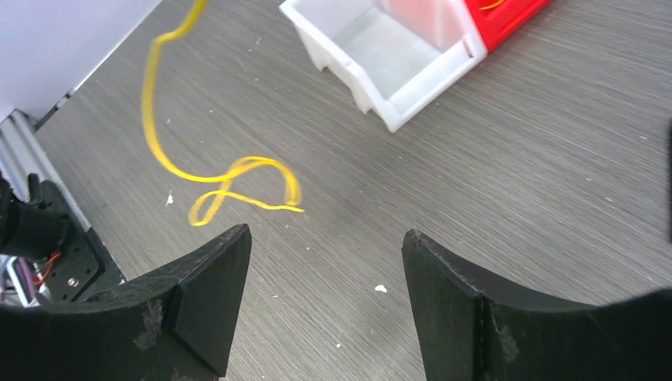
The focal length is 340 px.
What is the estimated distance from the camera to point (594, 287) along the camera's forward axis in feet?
0.866

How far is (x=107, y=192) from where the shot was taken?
461 millimetres

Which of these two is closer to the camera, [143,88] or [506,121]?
[506,121]

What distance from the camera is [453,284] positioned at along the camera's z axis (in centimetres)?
8.9

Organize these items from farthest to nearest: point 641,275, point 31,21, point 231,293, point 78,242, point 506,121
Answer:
point 31,21, point 78,242, point 506,121, point 641,275, point 231,293

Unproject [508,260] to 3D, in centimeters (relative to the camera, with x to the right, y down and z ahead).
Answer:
(15.0, 5.6, 28.9)

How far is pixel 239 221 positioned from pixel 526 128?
30.8 cm

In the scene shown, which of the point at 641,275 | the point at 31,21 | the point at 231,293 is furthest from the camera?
the point at 31,21

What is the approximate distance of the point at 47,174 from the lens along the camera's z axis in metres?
0.512

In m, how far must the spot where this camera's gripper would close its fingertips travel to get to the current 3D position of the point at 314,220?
0.207

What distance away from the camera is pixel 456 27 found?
1.068 feet

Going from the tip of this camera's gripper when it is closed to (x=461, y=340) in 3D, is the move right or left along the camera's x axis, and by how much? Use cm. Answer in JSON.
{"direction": "right", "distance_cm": 3.5}

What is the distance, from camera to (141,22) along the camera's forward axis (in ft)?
1.903

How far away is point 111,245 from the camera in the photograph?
427mm

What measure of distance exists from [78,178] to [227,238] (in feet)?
1.601

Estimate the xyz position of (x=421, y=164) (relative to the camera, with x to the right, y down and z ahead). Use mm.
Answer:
(90, -30, 341)

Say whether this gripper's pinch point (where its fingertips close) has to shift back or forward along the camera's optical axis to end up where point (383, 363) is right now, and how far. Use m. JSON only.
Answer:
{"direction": "forward", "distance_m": 0.141}

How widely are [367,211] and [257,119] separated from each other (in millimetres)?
188

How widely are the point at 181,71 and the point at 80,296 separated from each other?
329 mm

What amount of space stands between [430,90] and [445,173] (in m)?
0.080

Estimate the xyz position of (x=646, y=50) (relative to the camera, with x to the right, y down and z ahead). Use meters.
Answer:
(0.291, -0.133, 0.314)

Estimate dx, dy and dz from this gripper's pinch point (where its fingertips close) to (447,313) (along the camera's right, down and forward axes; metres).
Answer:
(0.035, 0.015, -0.055)

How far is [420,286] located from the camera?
121mm

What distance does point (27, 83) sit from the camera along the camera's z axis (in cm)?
58.8

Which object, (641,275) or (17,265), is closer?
(641,275)

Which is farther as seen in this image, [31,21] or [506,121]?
[31,21]

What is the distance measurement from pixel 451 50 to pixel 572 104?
123 millimetres
